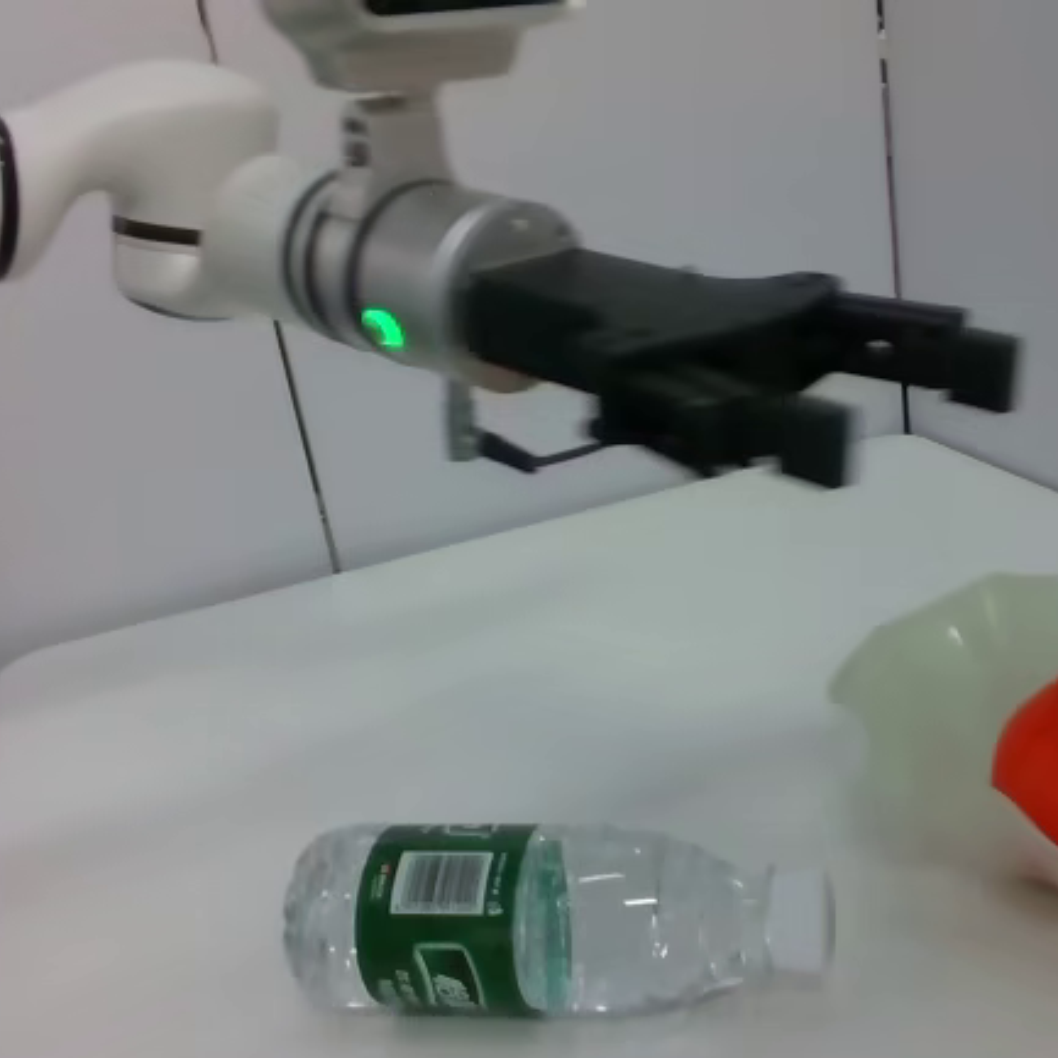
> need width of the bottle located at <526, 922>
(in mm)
Approximately 59 mm
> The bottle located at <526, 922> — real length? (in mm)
Approximately 180 mm
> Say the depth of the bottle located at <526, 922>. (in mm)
Approximately 467 mm
